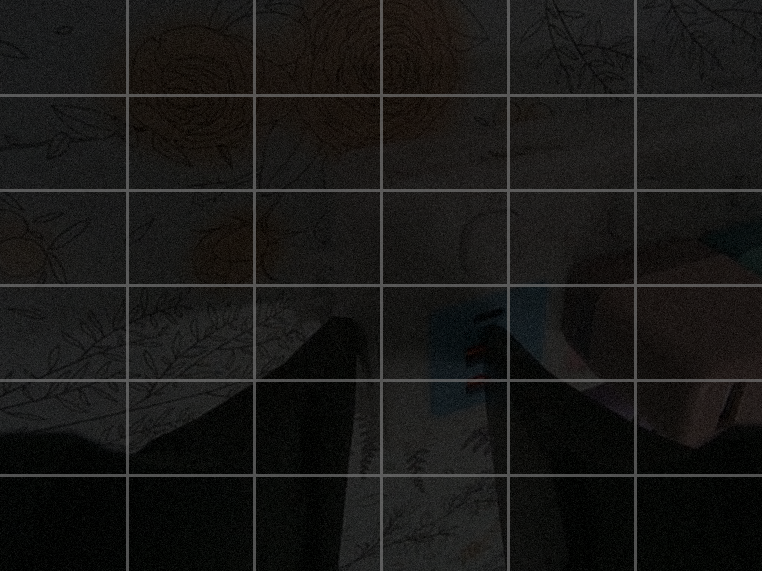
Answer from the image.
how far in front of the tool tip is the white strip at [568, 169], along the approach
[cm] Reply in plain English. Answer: Moving straight along its axis, the tool tip reaches the level of the white strip at [568, 169] after 2.0 cm.
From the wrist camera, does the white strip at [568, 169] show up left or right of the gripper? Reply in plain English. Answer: To center on the white strip at [568, 169], the arm must translate right.
